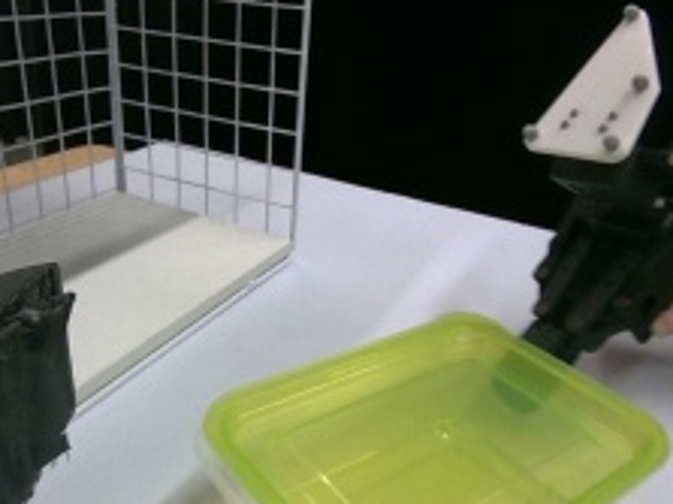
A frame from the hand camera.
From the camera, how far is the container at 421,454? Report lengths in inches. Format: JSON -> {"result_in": 11.1}
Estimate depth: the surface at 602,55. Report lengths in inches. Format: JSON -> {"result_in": 11.9}
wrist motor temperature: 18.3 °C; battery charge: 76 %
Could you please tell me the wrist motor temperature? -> 18.3 °C
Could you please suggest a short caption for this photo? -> Green-lidded container beside a wire rack
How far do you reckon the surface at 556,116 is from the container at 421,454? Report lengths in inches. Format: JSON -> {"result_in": 6.4}
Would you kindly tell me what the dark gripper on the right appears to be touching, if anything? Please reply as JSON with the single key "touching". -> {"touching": "green lid"}
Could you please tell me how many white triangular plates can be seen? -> There is one white triangular plate.
